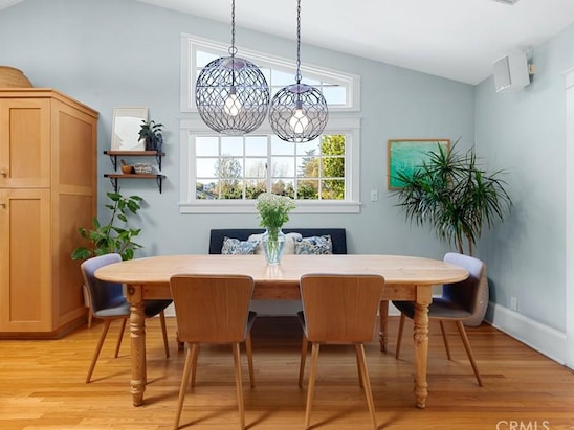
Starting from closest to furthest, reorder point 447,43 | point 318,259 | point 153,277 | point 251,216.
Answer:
point 153,277 → point 318,259 → point 447,43 → point 251,216

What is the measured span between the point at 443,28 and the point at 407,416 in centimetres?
287

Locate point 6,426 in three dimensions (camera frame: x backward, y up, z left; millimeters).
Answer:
(-1855, -1097, 1454)

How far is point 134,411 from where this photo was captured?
6.56 ft

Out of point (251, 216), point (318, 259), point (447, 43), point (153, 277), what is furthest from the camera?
point (251, 216)

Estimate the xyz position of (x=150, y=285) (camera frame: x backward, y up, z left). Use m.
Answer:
(-1.99, -0.38, 0.75)

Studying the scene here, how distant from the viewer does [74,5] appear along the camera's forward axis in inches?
148

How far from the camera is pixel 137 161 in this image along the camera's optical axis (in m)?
3.86

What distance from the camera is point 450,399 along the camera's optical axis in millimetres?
2202

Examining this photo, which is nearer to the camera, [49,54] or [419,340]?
[419,340]

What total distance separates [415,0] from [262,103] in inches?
60.4

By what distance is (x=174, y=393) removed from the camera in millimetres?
2202

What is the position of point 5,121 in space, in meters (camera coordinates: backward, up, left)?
(-2.98, 0.78, 2.35)

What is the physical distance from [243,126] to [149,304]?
1.38 meters

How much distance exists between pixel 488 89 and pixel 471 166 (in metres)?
0.89

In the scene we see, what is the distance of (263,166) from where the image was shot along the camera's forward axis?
4.07m

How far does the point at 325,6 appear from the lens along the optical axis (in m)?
3.13

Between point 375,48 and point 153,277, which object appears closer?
point 153,277

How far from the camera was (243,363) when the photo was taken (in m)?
2.65

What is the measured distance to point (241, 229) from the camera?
3.89 m

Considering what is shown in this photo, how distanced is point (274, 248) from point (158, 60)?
8.91 ft

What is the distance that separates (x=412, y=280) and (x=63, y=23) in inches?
166

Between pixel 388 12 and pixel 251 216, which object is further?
pixel 251 216
